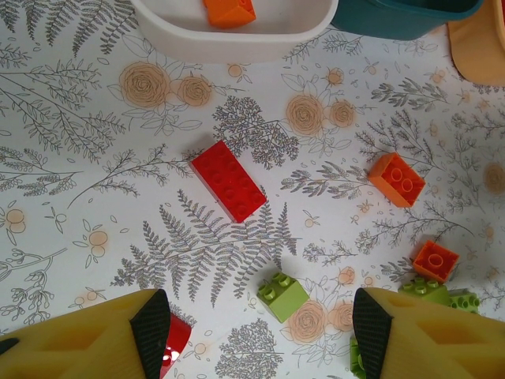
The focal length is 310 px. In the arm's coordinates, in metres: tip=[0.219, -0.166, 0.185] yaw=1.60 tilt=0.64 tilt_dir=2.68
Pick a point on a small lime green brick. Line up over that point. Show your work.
Small lime green brick: pixel (282, 295)
Spot straight below the gripper: (191, 252)
Gap right in the image ≈ 0.067 m
Gap up in the image ≈ -0.034 m
Image right, in the arm's axes = (cos(yaw), sin(yaw)) = (cos(1.60), sin(1.60)) = (-0.029, 1.000)
Image up, in the arm's axes = (-sin(yaw), cos(yaw)) = (-1.000, -0.029)
Move = gap right * image right + gap up * image up = 0.067 * (-0.029, 1.000) + (-0.034) * (-1.000, -0.029) = (0.032, 0.068) m
Target = tip + move = (0.219, -0.166) + (0.032, 0.068) = (0.251, -0.098) m
Distance to move = sqrt(0.032^2 + 0.068^2) = 0.075 m
Lined up already (within 0.02 m)? 0.075 >= 0.02, so no
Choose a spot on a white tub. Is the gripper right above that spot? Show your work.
White tub: pixel (167, 24)
Spot straight below the gripper: (191, 252)
Gap right in the image ≈ -0.026 m
Gap up in the image ≈ 0.153 m
Image right, in the arm's axes = (cos(yaw), sin(yaw)) = (cos(1.60), sin(1.60)) = (-0.029, 1.000)
Image up, in the arm's axes = (-sin(yaw), cos(yaw)) = (-1.000, -0.029)
Move = gap right * image right + gap up * image up = -0.026 * (-0.029, 1.000) + 0.153 * (-1.000, -0.029) = (-0.152, -0.030) m
Target = tip + move = (0.219, -0.166) + (-0.152, -0.030) = (0.067, -0.196) m
Distance to move = sqrt((-0.152)^2 + (-0.030)^2) = 0.155 m
Lined up (within 0.02 m)? 0.155 >= 0.02, so no
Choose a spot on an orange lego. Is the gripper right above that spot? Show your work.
Orange lego: pixel (391, 175)
Spot straight below the gripper: (191, 252)
Gap right in the image ≈ 0.187 m
Gap up in the image ≈ 0.067 m
Image right, in the arm's axes = (cos(yaw), sin(yaw)) = (cos(1.60), sin(1.60)) = (-0.029, 1.000)
Image up, in the arm's axes = (-sin(yaw), cos(yaw)) = (-1.000, -0.029)
Move = gap right * image right + gap up * image up = 0.187 * (-0.029, 1.000) + 0.067 * (-1.000, -0.029) = (-0.072, 0.185) m
Target = tip + move = (0.219, -0.166) + (-0.072, 0.185) = (0.147, 0.019) m
Distance to move = sqrt((-0.072)^2 + 0.185^2) = 0.199 m
Lined up (within 0.02 m)? 0.199 >= 0.02, so no
